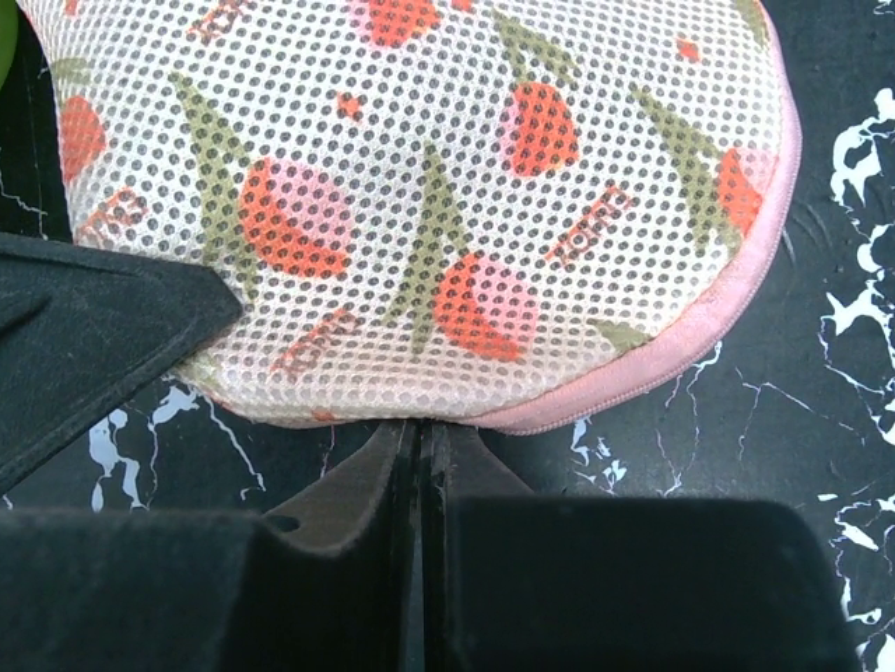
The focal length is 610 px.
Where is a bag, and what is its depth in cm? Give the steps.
Position in the image: (471, 181)
Edges: (72, 217), (785, 217)
Apparent span = 785 - 72 = 713 px
True span ≈ 15.4 cm
Distance = focal length × true span / apparent span = 610 × 15.4 / 713 = 13.2 cm
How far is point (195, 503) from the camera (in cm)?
22.6
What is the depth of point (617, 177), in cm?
13.1
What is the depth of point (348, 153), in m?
0.130
